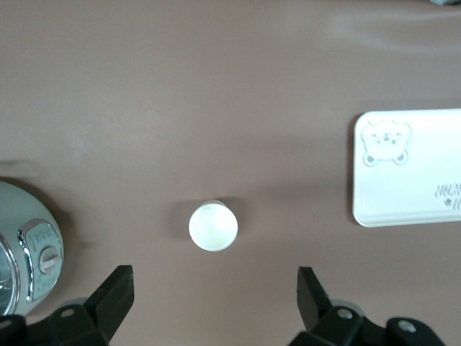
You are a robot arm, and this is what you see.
Quick check: width of the white cup near <213, 226>?
A) 7.6 cm B) 4.8 cm C) 3.0 cm D) 1.9 cm
A)
